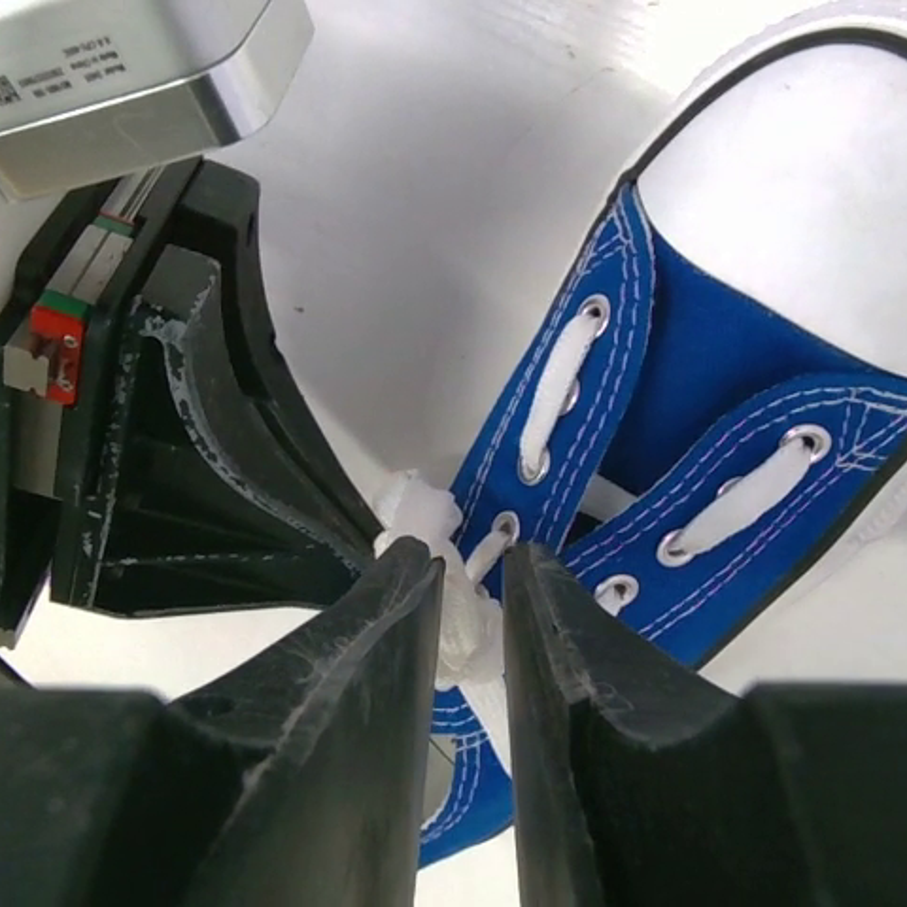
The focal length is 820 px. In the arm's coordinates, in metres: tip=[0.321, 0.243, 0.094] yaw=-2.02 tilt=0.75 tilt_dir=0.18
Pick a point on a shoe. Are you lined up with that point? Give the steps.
Shoe: at (747, 388)
Where the gripper would land, going straight down: (533, 505)
Error right in the image ≈ 0.039 m
Error up in the image ≈ 0.027 m
Image right, in the arm's axes = (cos(yaw), sin(yaw)) = (cos(-2.02), sin(-2.02)) = (-0.434, -0.901)
Image up, in the arm's axes = (-sin(yaw), cos(yaw)) = (0.901, -0.434)
Move = error right * image right + error up * image up = 0.039 * (-0.434, -0.901) + 0.027 * (0.901, -0.434) = (0.007, -0.047) m
New position = tip + move = (0.321, 0.243) + (0.007, -0.047) = (0.328, 0.196) m
Length of the move = sqrt(0.007^2 + (-0.047)^2) = 0.048 m
Lined up (within 0.02 m)? 0.048 >= 0.02, so no
